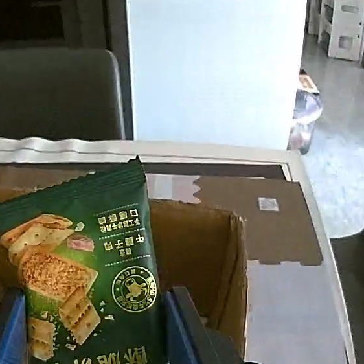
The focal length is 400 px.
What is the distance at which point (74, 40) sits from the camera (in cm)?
153.3

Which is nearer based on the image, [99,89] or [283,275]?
[283,275]

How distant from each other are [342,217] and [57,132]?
4.359 ft

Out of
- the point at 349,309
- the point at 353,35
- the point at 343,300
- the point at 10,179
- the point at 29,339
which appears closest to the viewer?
the point at 29,339

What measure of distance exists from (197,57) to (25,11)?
2442 millimetres

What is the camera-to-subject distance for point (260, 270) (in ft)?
1.450

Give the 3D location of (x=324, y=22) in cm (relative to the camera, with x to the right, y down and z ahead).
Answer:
(134.7, -140.9, 327.2)

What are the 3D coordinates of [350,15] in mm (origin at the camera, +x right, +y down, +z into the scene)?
(1500, -1379, 2990)

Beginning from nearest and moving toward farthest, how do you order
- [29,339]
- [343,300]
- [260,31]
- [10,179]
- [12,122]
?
[29,339], [343,300], [10,179], [12,122], [260,31]

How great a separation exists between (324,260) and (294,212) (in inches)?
3.40

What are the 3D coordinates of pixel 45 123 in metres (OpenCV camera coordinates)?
(-0.258, -0.113, 0.729)

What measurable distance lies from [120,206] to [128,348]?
42 mm

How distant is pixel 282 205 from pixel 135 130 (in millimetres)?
1025

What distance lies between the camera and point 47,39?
10.432 ft

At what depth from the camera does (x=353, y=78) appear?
2945 millimetres

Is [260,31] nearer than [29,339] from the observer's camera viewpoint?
No

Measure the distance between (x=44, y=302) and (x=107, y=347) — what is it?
22mm

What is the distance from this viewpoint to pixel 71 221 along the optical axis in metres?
0.114

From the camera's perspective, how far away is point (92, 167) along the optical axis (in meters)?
0.586

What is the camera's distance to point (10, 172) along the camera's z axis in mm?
567

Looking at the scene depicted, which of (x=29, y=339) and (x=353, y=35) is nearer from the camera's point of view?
(x=29, y=339)

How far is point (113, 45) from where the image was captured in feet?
4.230

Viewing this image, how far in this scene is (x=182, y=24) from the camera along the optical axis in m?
1.242
